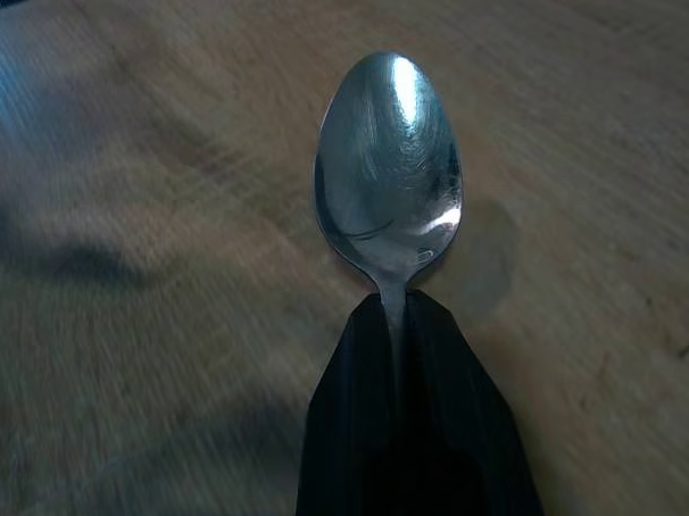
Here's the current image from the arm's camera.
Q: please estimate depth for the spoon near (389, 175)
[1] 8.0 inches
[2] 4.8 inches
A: [2] 4.8 inches
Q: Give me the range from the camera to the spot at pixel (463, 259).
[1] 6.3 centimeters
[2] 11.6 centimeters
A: [2] 11.6 centimeters
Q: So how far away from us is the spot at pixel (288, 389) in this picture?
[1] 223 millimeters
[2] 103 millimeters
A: [2] 103 millimeters
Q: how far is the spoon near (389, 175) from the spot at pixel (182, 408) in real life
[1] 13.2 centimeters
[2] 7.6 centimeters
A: [2] 7.6 centimeters
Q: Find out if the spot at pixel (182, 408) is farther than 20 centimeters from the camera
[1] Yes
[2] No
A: [2] No
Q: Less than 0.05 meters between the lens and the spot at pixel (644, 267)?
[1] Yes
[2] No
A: [2] No
